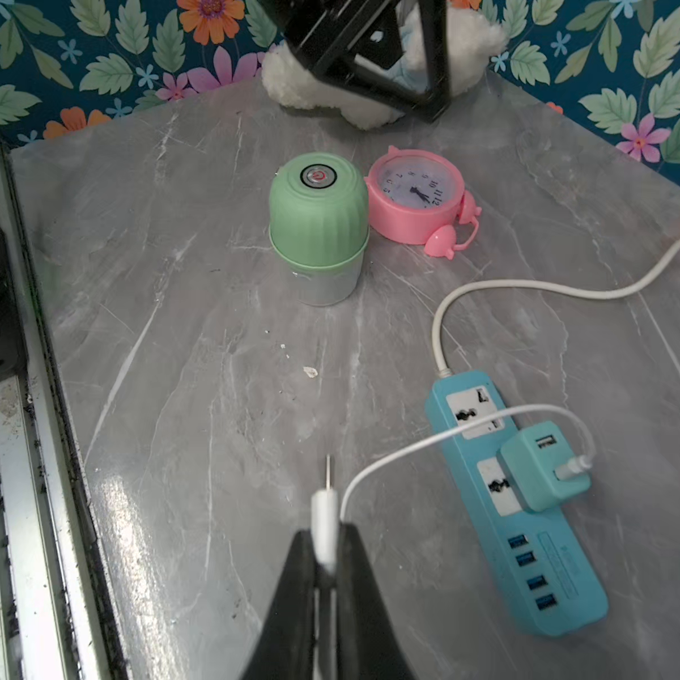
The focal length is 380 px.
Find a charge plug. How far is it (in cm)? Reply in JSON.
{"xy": [324, 517], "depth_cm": 8.8}
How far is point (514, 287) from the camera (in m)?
0.391
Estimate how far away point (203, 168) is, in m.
0.502
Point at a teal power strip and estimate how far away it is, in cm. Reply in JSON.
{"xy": [548, 565], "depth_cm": 23.6}
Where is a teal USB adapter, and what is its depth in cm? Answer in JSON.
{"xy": [539, 469], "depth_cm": 22.5}
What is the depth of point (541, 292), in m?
0.388
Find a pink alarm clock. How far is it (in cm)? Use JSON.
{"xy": [416, 198], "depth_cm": 42.0}
